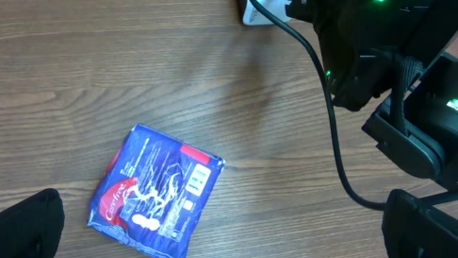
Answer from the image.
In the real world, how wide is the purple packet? Approximately 117 millimetres.
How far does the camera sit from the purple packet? Close to 339 millimetres.
